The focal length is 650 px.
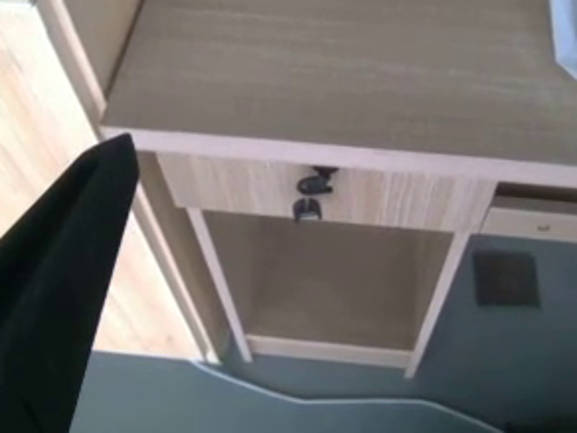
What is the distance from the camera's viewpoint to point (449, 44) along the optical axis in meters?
0.543

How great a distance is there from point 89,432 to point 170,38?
0.783 metres

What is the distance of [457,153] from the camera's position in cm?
48.5

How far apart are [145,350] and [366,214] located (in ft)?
1.982

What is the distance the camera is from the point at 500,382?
43.82 inches

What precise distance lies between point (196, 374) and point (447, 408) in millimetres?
425

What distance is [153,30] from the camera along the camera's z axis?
55.8 cm

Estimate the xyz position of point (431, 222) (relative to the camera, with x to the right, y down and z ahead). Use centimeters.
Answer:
(13.3, 0.6, 60.3)

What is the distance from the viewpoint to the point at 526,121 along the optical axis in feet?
1.641

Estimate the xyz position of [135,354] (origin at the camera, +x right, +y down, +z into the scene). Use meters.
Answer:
(-0.263, 0.239, 1.165)

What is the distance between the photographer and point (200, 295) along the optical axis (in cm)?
92.0

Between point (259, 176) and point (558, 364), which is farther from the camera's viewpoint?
point (558, 364)

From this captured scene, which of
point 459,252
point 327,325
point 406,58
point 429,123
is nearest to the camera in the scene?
point 429,123

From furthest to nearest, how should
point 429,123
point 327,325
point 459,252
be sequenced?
1. point 327,325
2. point 459,252
3. point 429,123

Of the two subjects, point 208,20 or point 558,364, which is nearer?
point 208,20

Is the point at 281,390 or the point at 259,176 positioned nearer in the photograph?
the point at 259,176

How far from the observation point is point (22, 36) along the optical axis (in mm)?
450

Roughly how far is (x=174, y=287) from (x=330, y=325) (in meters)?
0.322

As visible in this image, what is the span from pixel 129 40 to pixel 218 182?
0.143 metres

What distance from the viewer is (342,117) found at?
0.506m

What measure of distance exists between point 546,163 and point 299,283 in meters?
0.655

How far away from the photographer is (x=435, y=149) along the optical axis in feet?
1.602

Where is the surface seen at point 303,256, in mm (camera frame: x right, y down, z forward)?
(26, 68, 1117)
